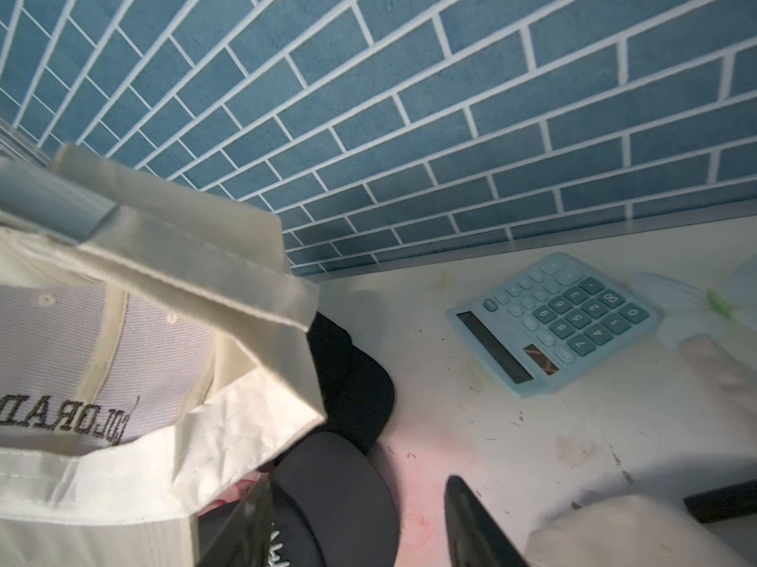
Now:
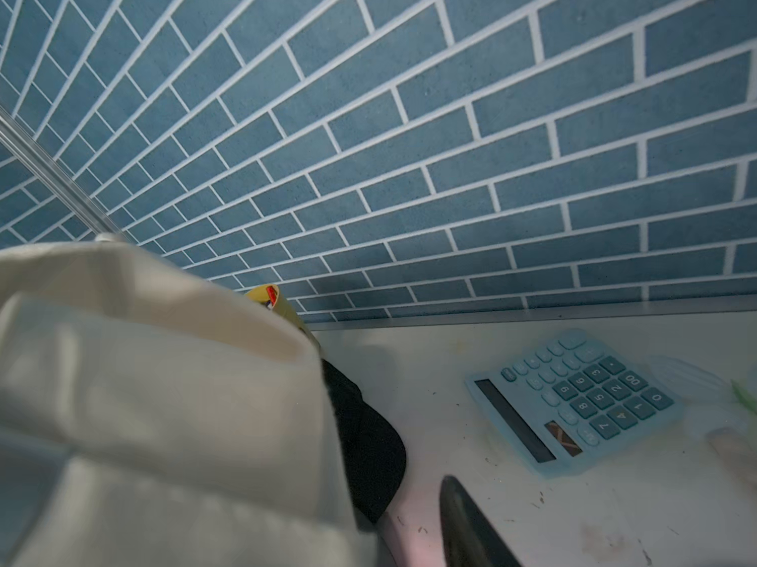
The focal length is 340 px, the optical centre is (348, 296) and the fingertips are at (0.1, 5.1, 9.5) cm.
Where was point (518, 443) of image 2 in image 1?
[499, 368]
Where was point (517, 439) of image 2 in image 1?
[497, 365]
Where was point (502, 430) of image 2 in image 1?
[484, 358]
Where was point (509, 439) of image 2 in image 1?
[490, 366]
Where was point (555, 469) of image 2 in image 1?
[533, 388]
